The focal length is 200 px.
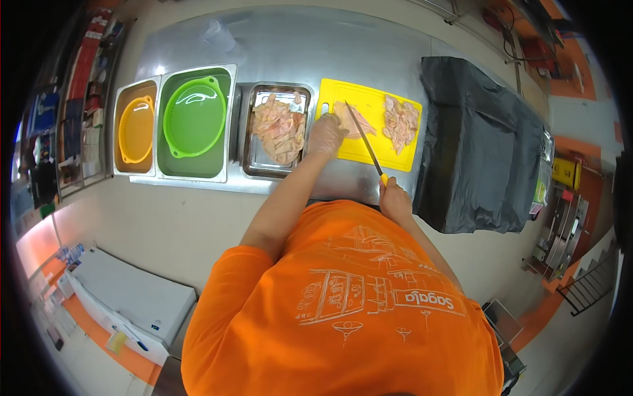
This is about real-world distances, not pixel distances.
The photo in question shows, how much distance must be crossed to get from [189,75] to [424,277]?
70.6 centimetres

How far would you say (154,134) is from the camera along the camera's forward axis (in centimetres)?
42.4

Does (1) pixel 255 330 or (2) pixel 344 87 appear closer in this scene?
(1) pixel 255 330

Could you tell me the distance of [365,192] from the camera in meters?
0.69

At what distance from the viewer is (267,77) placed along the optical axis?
0.53 metres

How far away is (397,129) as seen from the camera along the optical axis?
0.58m

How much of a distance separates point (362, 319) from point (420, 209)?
0.60 meters

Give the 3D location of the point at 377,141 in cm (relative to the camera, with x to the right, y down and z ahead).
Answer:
(18.0, -18.9, 59.9)

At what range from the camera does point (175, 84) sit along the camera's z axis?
16.41 inches

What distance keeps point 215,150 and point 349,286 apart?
0.48m

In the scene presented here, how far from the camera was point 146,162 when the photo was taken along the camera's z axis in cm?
44.8

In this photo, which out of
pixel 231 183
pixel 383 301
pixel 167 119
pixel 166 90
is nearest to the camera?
pixel 383 301

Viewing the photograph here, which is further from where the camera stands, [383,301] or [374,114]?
[374,114]

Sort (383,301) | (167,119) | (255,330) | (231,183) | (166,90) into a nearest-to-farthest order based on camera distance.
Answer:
(255,330)
(383,301)
(166,90)
(167,119)
(231,183)

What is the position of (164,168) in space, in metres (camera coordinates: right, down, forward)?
(-0.501, -0.105, 0.503)

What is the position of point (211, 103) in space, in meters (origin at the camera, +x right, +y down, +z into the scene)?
(-0.301, -0.273, 0.456)

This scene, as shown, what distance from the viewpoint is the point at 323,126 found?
512 millimetres

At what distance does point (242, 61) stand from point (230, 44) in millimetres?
82

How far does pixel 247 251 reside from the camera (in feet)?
1.06

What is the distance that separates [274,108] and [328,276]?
0.50 m

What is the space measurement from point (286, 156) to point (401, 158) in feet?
1.23

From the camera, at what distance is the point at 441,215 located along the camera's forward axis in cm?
57.0

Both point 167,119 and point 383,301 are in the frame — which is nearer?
point 383,301
